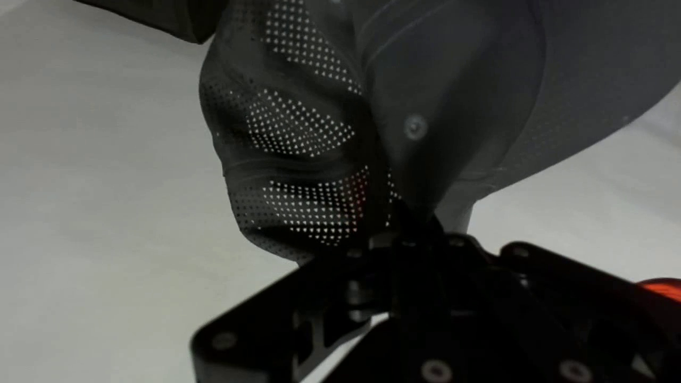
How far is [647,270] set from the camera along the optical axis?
0.732 meters

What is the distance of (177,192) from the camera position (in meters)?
0.774

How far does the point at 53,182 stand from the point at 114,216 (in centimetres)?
15.7

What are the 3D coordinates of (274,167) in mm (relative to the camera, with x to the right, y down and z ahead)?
(-32, -11, 182)

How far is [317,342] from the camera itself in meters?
0.109

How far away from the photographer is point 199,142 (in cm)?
84.6

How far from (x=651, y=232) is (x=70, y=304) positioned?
3.542 feet

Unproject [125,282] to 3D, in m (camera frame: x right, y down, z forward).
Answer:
(-0.374, 0.154, 0.670)

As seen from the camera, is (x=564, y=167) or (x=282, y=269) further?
(x=564, y=167)

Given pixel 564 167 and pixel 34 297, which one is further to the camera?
pixel 564 167

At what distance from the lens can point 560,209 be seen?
2.620 ft

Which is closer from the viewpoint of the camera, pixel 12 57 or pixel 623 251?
pixel 623 251

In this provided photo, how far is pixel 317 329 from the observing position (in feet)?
0.357

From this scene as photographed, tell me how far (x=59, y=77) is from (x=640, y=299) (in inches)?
45.74

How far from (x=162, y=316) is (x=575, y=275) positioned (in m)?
0.670

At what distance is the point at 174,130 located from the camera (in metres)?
0.861

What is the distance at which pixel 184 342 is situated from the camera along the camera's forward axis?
2.038ft

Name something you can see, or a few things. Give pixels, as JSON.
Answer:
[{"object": "black cap", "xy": [457, 69]}]
